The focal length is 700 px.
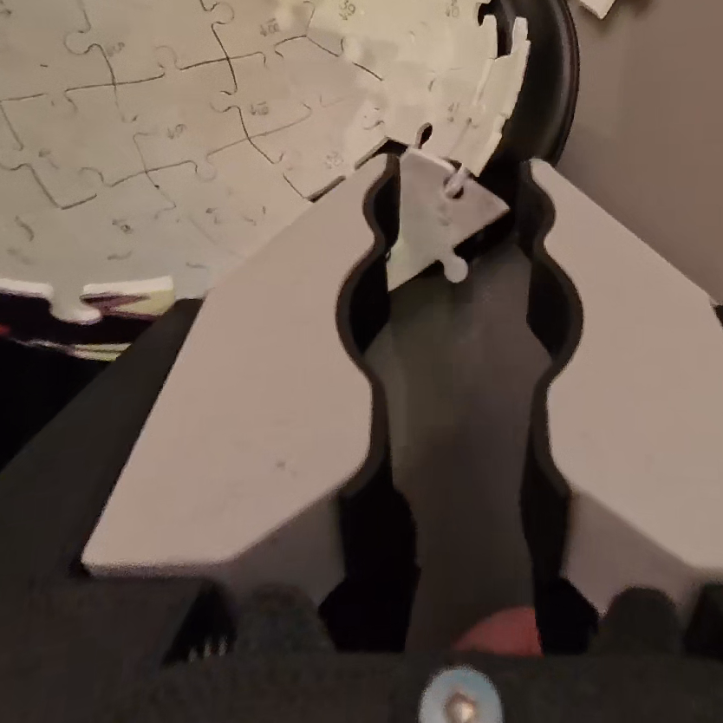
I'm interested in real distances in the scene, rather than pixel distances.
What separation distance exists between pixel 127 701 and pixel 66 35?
0.137 meters

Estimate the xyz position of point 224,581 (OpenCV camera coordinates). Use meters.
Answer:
(-0.011, 0.019, 0.069)

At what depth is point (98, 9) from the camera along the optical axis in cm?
15.0

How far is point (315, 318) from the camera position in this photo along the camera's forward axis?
0.305ft

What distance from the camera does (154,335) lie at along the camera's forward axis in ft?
0.306

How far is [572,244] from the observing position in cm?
10.1

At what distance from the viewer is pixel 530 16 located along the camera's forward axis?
0.492 feet

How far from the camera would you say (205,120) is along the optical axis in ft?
0.540

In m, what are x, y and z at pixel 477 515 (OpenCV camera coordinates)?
(0.027, 0.032, 0.158)

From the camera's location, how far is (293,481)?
0.247 feet

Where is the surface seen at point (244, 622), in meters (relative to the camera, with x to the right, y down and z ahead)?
(-0.009, 0.021, 0.065)

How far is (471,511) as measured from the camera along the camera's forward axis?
159 mm

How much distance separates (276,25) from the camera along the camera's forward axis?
0.537ft
